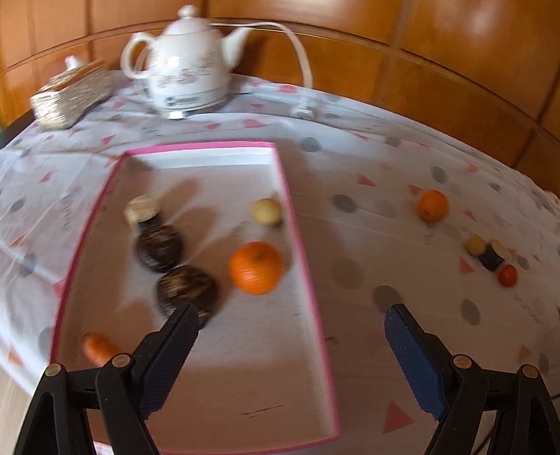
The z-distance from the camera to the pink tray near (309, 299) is 17 cm.
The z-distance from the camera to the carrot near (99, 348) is 13 cm.
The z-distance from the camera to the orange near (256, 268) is 18 cm.
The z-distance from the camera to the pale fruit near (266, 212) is 24 cm.
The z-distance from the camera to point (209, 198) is 26 cm.
